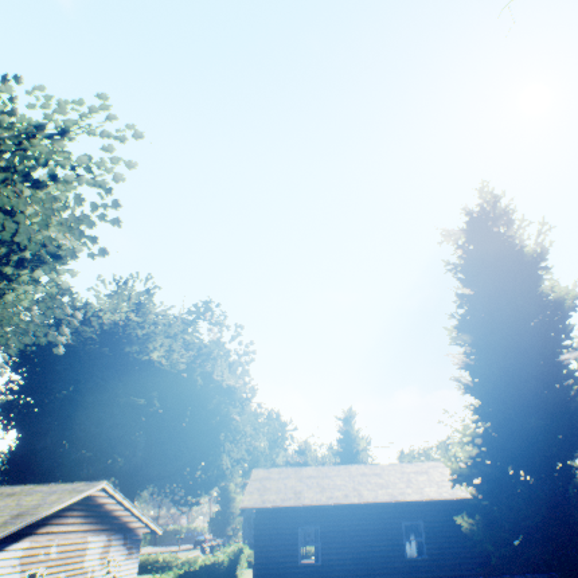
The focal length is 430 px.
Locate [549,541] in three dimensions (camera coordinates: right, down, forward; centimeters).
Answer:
(994, 964, 1503)

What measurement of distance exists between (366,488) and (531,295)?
41.4 ft

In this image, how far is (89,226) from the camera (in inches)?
552

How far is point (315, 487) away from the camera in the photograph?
21.8 meters

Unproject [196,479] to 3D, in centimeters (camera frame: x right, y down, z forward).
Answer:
(-814, 1738, 3905)

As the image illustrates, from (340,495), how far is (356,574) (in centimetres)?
345

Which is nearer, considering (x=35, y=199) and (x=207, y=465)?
(x=35, y=199)

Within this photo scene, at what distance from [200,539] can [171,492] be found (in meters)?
39.6

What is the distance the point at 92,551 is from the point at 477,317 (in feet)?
67.5

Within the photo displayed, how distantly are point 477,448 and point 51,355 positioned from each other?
1129 inches

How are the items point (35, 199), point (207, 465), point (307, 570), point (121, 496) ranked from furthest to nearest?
1. point (207, 465)
2. point (121, 496)
3. point (307, 570)
4. point (35, 199)

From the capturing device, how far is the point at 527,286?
20005mm

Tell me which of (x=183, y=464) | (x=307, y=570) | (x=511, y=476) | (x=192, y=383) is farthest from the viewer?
(x=183, y=464)

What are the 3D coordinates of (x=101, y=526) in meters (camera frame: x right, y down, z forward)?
(-8.58, 11.09, 20.30)

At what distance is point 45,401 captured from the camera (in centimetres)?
3565

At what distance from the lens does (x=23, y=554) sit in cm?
1602

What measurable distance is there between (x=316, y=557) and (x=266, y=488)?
33.0ft

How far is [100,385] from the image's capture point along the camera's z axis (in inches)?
1230

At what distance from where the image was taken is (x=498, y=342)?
18.2m

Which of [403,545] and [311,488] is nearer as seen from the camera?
[403,545]

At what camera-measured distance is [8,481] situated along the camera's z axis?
124 feet

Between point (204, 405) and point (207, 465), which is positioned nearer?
point (204, 405)

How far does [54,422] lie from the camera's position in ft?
127
